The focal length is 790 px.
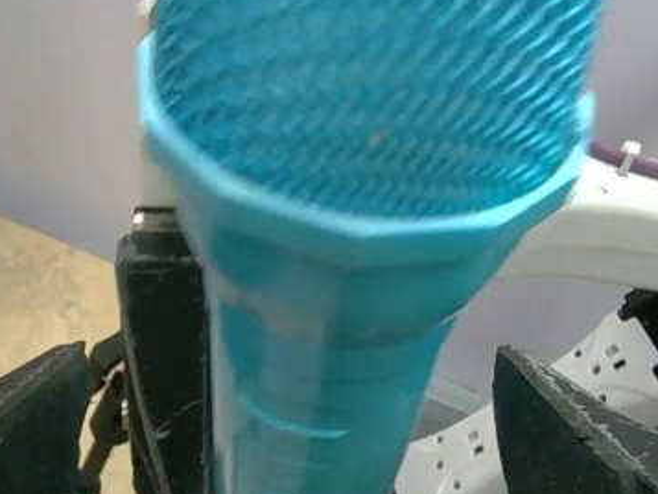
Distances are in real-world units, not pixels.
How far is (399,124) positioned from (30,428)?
0.249 ft

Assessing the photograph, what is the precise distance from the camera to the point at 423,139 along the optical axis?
0.243 ft

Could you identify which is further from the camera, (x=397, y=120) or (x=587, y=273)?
(x=587, y=273)

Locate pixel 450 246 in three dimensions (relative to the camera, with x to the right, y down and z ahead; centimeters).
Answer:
(1.2, 0.0, 8.0)

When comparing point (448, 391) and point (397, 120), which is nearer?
point (397, 120)

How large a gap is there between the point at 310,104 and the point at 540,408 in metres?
0.064

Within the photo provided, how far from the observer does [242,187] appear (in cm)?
7.5

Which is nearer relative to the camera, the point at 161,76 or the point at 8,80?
the point at 161,76

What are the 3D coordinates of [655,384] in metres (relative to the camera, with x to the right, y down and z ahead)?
(0.193, 0.081, 0.468)

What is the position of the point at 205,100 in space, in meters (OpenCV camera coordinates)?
(-0.012, -0.014, 0.075)

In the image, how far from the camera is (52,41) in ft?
2.274

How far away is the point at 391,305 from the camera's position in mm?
87

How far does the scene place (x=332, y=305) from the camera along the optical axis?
8.7 cm

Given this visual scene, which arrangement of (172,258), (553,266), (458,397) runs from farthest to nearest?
(458,397) > (553,266) > (172,258)

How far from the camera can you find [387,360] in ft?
0.326

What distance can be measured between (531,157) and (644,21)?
618 millimetres

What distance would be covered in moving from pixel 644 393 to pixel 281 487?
40.0 centimetres

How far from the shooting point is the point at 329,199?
0.076 m

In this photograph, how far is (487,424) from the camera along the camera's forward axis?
20.69 inches

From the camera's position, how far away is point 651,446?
0.312 ft

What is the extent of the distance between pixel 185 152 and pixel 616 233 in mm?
337

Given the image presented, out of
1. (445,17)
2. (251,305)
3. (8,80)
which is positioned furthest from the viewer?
(8,80)
